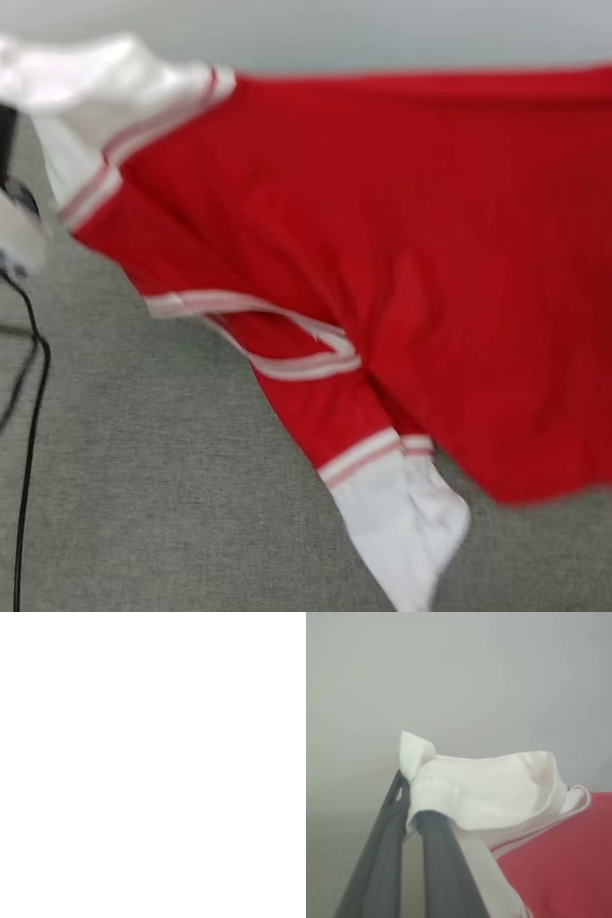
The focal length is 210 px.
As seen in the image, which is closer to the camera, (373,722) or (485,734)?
(373,722)

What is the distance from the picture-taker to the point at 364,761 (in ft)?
1.535

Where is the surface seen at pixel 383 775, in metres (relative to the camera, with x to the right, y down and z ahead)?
(-0.186, 0.027, 0.500)

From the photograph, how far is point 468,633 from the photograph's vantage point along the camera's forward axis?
0.407 meters

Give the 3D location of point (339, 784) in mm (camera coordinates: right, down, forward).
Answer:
(-295, 50, 477)

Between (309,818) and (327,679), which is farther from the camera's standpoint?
(309,818)

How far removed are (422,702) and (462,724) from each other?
108 millimetres

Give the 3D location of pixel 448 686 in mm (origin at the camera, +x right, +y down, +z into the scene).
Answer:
(-24, -168, 444)

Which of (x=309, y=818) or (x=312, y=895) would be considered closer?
(x=312, y=895)

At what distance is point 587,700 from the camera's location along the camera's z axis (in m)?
0.568

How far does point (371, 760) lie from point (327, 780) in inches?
4.81

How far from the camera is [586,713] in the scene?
1.922ft

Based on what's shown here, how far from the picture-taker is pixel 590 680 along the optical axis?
0.541m

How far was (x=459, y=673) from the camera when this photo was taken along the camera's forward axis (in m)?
0.438

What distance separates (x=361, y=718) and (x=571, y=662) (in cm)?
48.2

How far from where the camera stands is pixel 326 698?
38.1 cm

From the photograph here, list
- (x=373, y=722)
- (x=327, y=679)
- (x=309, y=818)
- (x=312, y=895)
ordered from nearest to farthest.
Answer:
(x=312, y=895) → (x=327, y=679) → (x=373, y=722) → (x=309, y=818)

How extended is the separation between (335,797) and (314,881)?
25.7cm

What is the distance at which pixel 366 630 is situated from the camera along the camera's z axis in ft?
1.146

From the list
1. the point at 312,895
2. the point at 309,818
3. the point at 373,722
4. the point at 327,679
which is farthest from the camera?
the point at 309,818

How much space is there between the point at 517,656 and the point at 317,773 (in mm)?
519

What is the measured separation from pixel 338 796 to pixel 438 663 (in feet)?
1.303

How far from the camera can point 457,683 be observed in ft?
1.468
